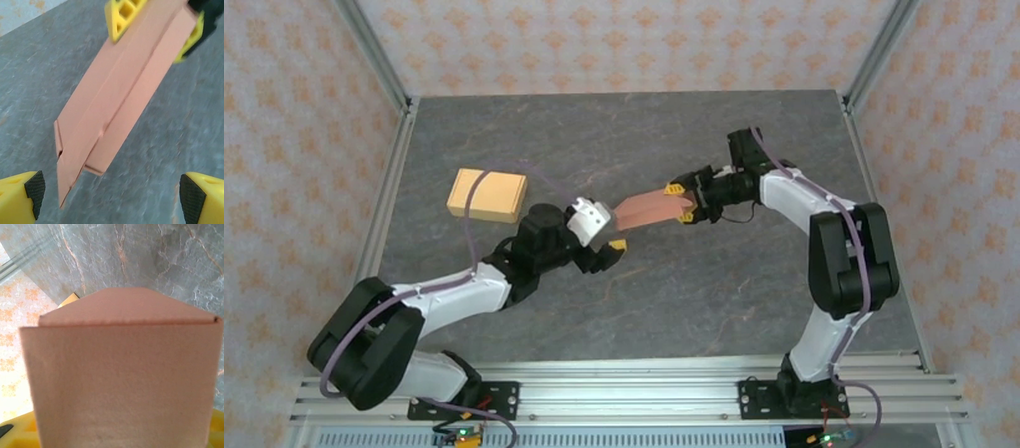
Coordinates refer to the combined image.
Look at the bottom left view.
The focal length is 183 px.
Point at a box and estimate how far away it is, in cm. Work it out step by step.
Location: (121, 378)
Endpoints: (26, 367), (217, 367)
Apparent size = 217 - 26 = 191 px
True size ≈ 5.5 cm
Distance from the camera = focal length · true size / apparent size = 183 · 5.5 / 191 = 5.3 cm
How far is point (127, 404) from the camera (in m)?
0.056
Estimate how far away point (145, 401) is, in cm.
5.5
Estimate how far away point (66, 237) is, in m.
0.236
